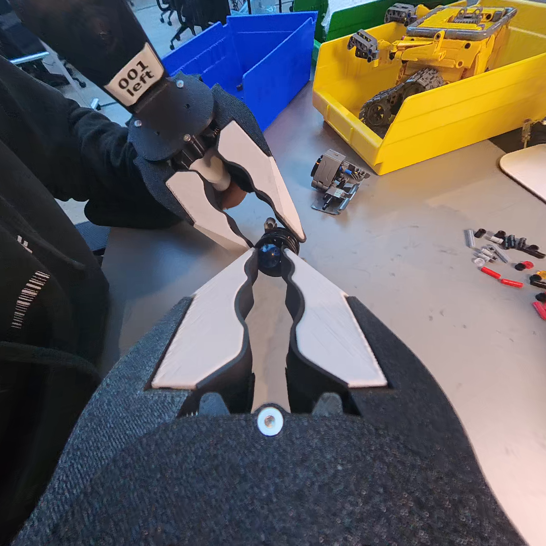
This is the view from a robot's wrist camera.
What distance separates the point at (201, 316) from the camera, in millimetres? 85 mm.
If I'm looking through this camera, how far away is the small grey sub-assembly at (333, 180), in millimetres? 319 mm.
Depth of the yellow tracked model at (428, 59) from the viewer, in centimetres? 28.0 cm.
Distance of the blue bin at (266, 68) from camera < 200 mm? No.
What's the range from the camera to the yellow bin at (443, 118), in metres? 0.273 m.
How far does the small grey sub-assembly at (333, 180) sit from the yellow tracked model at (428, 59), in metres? 0.173 m.
